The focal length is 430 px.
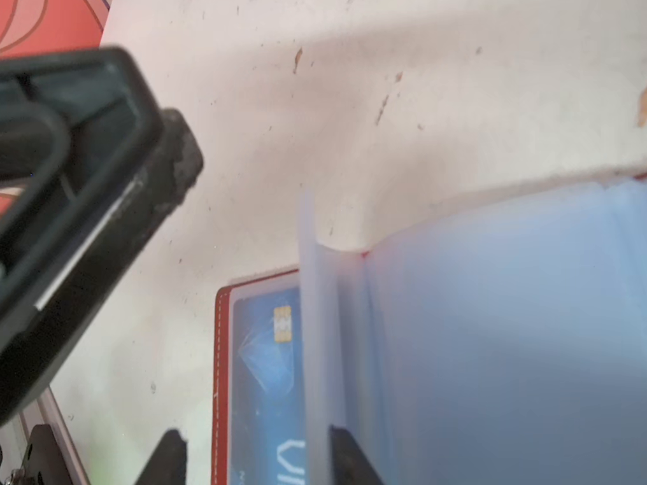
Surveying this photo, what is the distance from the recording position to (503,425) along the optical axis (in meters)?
0.10

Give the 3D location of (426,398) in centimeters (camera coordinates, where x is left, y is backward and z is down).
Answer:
(-2.4, -11.4, 3.5)

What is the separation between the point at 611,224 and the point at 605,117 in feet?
0.09

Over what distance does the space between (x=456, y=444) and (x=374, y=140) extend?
0.09 m

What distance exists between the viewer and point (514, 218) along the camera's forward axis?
0.10m

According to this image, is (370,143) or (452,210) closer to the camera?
(452,210)

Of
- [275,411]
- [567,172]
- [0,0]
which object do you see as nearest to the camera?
[567,172]

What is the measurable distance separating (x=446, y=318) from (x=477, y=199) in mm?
32

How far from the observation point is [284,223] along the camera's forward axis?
171mm

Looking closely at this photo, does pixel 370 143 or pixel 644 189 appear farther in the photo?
pixel 370 143

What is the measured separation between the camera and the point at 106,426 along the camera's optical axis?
0.776 ft

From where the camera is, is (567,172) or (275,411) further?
(275,411)

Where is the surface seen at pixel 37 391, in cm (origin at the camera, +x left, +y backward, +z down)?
(7.1, -9.9, 3.5)

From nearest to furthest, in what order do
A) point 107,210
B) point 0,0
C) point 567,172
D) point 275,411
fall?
point 107,210 < point 567,172 < point 275,411 < point 0,0

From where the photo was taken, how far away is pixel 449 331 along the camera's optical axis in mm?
112

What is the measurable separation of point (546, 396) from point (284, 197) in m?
0.11

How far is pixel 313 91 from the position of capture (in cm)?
17.3

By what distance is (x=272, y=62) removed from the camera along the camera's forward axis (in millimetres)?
195

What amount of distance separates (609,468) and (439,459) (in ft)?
0.11

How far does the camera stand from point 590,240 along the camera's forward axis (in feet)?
0.32

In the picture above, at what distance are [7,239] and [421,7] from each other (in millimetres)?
140

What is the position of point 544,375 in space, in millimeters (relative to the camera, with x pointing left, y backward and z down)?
(-43, -99, 25)

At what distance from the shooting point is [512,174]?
0.12m
